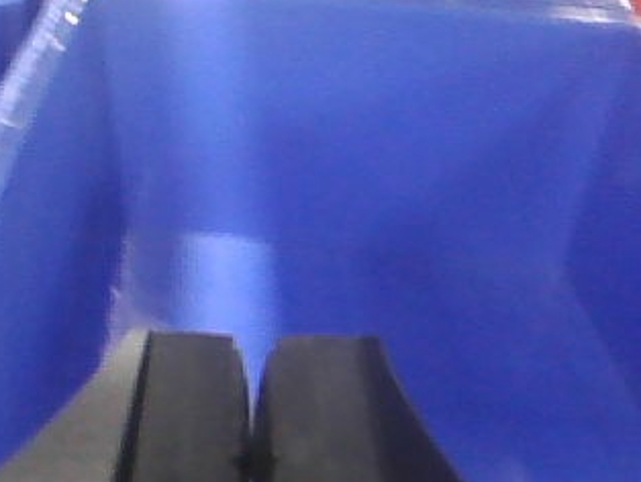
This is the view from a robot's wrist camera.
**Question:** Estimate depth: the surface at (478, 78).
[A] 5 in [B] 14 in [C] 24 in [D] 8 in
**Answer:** [C]

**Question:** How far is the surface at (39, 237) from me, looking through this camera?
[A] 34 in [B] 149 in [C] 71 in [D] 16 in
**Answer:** [D]

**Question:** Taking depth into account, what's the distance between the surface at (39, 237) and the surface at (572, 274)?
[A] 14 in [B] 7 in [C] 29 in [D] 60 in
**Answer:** [A]

